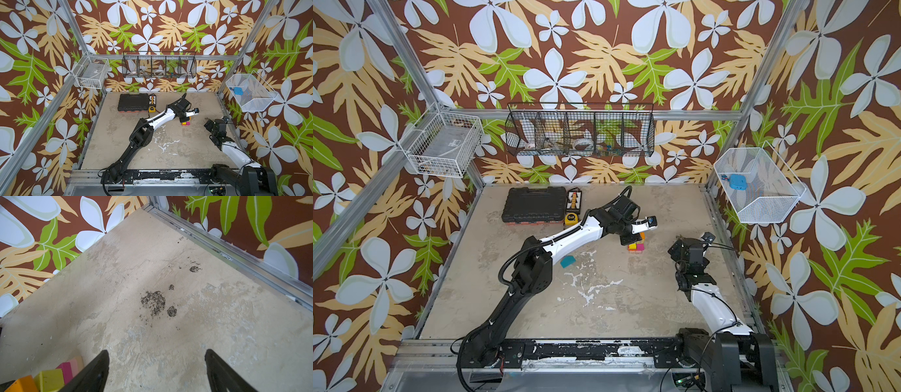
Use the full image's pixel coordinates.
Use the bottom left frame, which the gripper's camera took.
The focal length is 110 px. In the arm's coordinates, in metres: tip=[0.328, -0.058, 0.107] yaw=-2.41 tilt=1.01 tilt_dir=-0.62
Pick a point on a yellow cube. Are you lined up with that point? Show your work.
Yellow cube: at (50, 380)
Spot straight below the gripper: (175, 357)
Offset right in the picture: about -0.168 m
Offset up in the picture: about -0.025 m
Picture right, in the arm's axes = (cos(yaw), sin(yaw)) = (cos(-2.41), sin(-2.41)) = (-0.744, -0.668)
Picture up, in the arm's axes = (-sin(yaw), cos(yaw)) = (0.668, -0.744)
Move = offset right * picture right + offset up * picture up = -0.168 * (-0.744, -0.668) + (-0.025) * (0.668, -0.744) = (0.108, 0.131) m
New position = tip + move = (0.328, -0.058) + (0.108, 0.131) = (0.436, 0.073) m
Length of the move = sqrt(0.108^2 + 0.131^2) = 0.170 m
Lined up (within 0.02 m)? 0.170 >= 0.02, so no
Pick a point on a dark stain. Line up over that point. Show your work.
Dark stain: at (153, 301)
Spot straight below the gripper: (175, 357)
Offset right in the picture: about -0.036 m
Offset up in the picture: about 0.094 m
Picture right, in the arm's axes = (cos(yaw), sin(yaw)) = (cos(-2.41), sin(-2.41)) = (-0.744, -0.668)
Picture up, in the arm's axes = (-sin(yaw), cos(yaw)) = (0.668, -0.744)
Move = offset right * picture right + offset up * picture up = -0.036 * (-0.744, -0.668) + 0.094 * (0.668, -0.744) = (0.090, -0.046) m
New position = tip + move = (0.328, -0.058) + (0.090, -0.046) = (0.418, -0.104) m
Length of the move = sqrt(0.090^2 + (-0.046)^2) = 0.101 m
Lined up to begin with (within 0.02 m)? 0.101 >= 0.02, so no
